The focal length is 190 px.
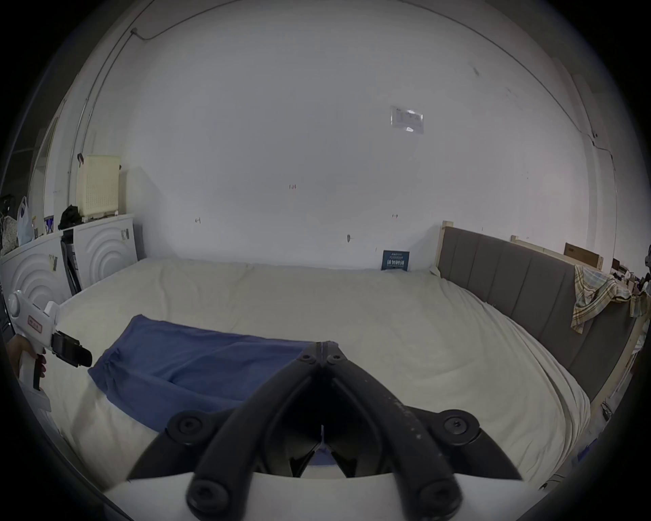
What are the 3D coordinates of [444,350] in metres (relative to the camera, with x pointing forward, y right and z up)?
(0.423, 0.323, -0.244)

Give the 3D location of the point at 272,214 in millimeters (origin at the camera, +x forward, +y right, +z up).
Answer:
(1068, -312, 272)

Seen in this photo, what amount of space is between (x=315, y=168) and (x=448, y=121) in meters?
0.990

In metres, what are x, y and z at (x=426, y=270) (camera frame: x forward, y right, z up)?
(1.116, 0.640, -0.062)

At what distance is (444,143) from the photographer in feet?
3.116

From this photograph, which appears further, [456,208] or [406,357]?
[456,208]

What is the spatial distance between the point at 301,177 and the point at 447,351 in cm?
104.4

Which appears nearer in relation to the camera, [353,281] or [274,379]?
[274,379]

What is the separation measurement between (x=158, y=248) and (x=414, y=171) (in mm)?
1877

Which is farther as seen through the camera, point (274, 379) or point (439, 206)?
point (439, 206)

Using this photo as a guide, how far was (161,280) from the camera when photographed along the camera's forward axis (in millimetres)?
696

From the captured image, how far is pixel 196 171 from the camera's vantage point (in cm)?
97.5

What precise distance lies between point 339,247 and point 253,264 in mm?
510

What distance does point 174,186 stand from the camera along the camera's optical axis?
992 mm

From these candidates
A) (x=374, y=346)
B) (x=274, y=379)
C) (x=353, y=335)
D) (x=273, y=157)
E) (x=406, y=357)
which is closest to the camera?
(x=274, y=379)

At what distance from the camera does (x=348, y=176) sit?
3.348 feet

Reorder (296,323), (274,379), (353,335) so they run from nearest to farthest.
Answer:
(274,379) < (353,335) < (296,323)

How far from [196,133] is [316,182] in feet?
2.991

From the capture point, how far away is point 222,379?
312 mm

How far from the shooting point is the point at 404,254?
1146 mm

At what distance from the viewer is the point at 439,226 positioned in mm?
1102

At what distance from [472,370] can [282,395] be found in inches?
20.53

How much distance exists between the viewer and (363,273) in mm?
1037
